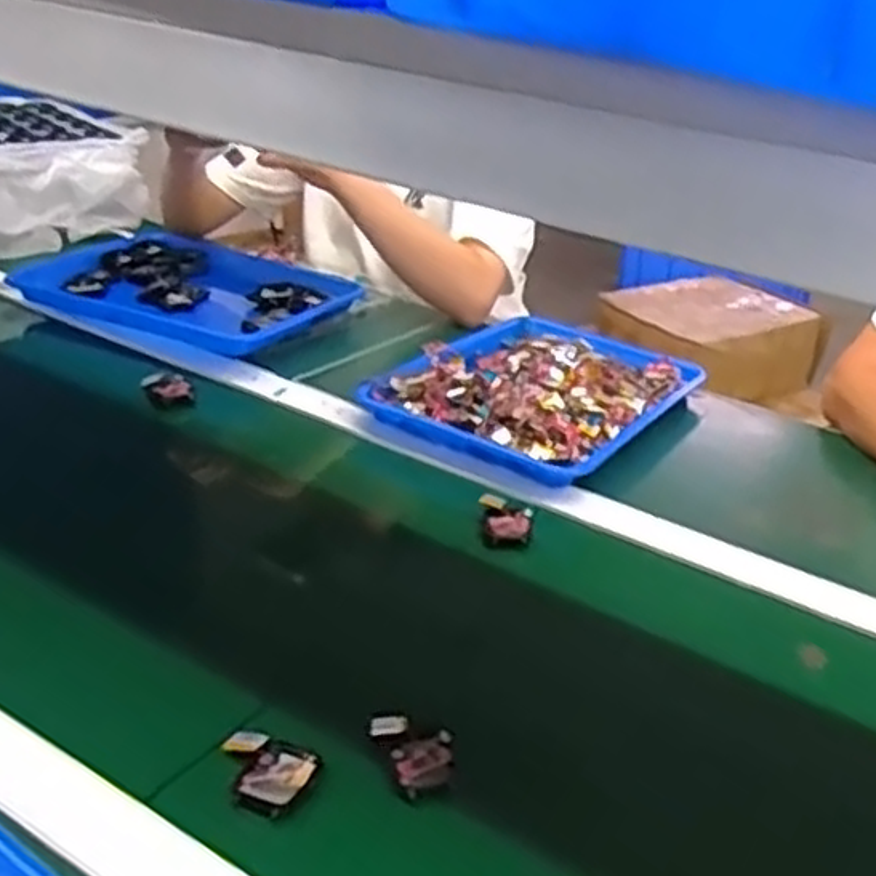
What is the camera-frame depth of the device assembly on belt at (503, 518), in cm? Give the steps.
Opposite edges: (493, 495), (493, 549)
Physical size across the line of sight ≈ 4.3 cm
Size in the image = 549 − 495 = 54 px
Focal length ≈ 1020 px
Distance = focal length × physical size / size in the image = 1020 × 4.3 / 54 = 81.2 cm
